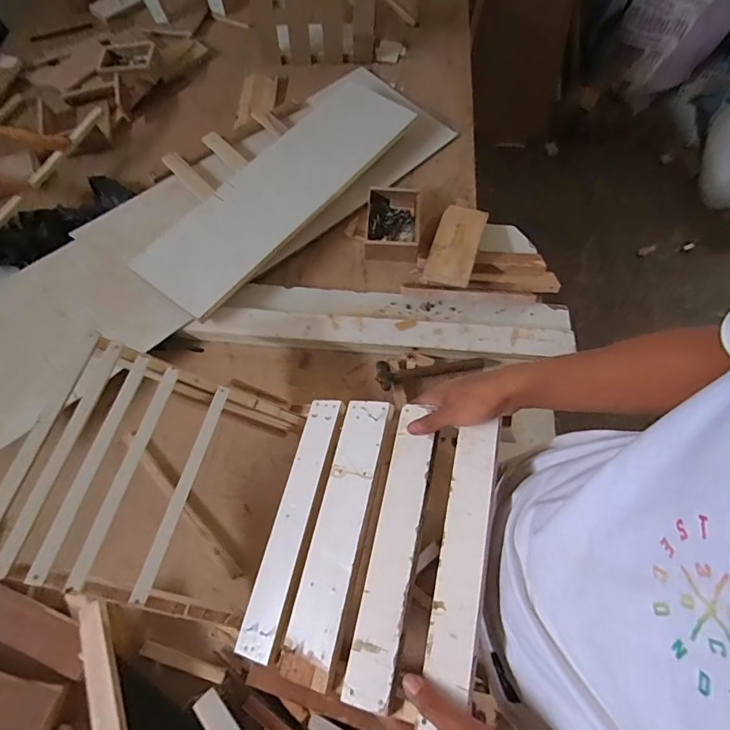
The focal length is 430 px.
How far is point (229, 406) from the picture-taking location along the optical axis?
62.8cm

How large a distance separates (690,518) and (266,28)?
1293 millimetres

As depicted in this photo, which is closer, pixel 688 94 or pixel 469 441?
pixel 469 441

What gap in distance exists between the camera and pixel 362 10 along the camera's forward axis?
1.015 meters

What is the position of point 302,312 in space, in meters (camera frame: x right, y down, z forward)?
(-0.114, -0.095, 0.788)

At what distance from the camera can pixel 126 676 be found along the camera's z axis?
22.01 inches

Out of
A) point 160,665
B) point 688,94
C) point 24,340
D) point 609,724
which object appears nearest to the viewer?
point 609,724

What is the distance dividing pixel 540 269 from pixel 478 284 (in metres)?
0.127

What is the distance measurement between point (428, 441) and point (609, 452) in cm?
19.5

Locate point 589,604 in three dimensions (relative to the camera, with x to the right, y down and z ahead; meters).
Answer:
(0.175, 0.187, 0.339)

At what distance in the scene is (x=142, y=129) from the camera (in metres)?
1.005

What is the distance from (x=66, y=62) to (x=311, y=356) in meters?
1.008

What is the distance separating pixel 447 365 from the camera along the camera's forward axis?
0.750m

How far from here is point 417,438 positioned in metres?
0.545

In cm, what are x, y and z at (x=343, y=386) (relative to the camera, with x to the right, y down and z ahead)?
(-3.7, 3.9, 76.0)

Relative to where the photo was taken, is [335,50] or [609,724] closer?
[609,724]

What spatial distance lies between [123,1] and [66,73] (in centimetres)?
29.1

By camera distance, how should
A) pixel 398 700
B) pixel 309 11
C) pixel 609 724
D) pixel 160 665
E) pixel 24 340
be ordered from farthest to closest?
1. pixel 309 11
2. pixel 24 340
3. pixel 160 665
4. pixel 398 700
5. pixel 609 724

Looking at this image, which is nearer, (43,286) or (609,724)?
(609,724)

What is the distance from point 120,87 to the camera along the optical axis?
3.276 feet

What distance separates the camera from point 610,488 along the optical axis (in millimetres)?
349

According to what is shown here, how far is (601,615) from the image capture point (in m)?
0.326

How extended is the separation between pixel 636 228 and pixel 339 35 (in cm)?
129.8
